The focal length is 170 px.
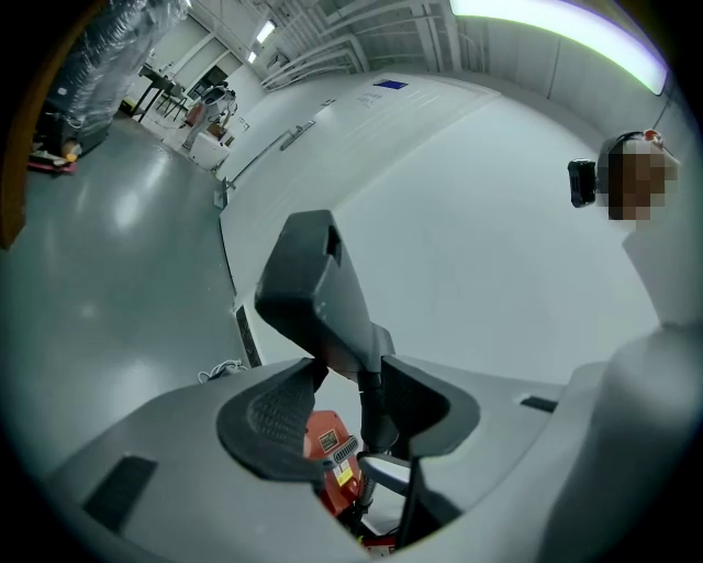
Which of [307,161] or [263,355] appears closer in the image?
[263,355]

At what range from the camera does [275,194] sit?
0.943 m

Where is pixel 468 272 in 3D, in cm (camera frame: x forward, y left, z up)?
(45.5, -37.0, 1.7)

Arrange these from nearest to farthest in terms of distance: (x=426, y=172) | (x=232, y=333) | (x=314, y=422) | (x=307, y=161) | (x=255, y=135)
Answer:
(x=314, y=422), (x=426, y=172), (x=232, y=333), (x=307, y=161), (x=255, y=135)

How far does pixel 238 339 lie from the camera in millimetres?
759

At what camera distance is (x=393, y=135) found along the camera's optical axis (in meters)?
0.688

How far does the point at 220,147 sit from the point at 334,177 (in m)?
3.226

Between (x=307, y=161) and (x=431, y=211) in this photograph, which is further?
(x=307, y=161)

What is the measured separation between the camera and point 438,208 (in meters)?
0.534

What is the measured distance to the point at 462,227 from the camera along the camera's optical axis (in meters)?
0.488

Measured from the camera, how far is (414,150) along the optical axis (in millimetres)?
626

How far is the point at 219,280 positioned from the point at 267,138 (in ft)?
5.983

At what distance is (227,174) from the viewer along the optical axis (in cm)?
181.3

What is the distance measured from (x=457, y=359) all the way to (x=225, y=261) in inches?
55.12

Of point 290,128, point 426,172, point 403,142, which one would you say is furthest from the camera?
point 290,128

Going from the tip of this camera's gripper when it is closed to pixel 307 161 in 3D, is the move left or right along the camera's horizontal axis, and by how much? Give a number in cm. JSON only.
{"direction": "left", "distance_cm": 27.7}

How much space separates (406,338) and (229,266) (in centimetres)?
117.6

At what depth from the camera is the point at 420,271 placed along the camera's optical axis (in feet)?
1.691

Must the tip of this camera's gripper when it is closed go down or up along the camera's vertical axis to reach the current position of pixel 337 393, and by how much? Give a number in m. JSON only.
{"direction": "down", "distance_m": 0.363}

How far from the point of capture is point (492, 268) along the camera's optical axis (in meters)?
0.426

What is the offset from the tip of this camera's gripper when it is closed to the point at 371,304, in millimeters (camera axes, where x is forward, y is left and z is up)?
(440, -65, -36)

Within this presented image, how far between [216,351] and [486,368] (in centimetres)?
108.3

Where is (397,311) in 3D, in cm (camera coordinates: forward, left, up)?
(51.4, -15.0, -11.0)

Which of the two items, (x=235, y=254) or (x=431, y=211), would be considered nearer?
(x=431, y=211)

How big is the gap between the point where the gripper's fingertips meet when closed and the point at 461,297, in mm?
474

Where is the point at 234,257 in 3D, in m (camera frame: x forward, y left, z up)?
(0.978, 0.775, 0.132)

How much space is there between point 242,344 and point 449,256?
1023mm
